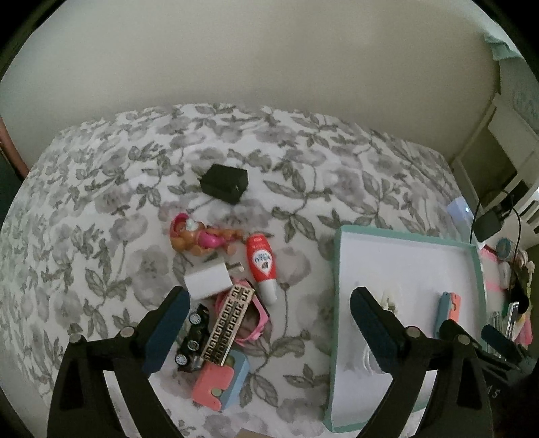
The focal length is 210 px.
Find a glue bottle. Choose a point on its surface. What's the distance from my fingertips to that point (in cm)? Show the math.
Where the fingertips would meet: at (268, 285), depth ≈ 13.1 cm
Glue bottle: at (261, 259), depth ≈ 21.8 cm
Forward = object depth − fingertip depth = 21.8 − 13.1 = 8.7 cm
Right of the fingertips ≈ -0.8 cm
Down from the fingertips ≈ -0.5 cm
Total distance = √(forward² + right² + down²) = √(8.7² + (-0.8)² + (-0.5)²) = 8.8 cm
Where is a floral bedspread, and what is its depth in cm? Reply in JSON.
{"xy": [94, 222], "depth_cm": 24.3}
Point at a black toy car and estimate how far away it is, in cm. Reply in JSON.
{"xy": [188, 359], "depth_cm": 15.3}
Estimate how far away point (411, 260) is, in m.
0.242
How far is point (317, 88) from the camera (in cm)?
37.0
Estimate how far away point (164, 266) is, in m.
0.225
